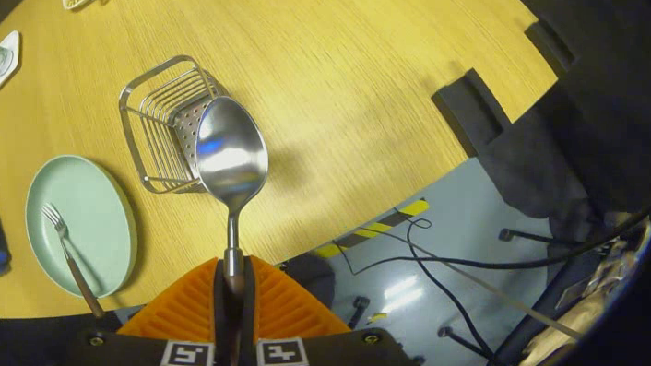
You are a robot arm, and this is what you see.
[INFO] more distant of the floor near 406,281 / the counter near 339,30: The floor
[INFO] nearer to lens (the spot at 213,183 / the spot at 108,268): The spot at 213,183
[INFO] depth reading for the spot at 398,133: 285 mm
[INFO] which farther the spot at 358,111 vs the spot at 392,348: The spot at 358,111
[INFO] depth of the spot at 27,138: 286 mm
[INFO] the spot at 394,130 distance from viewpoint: 285 mm
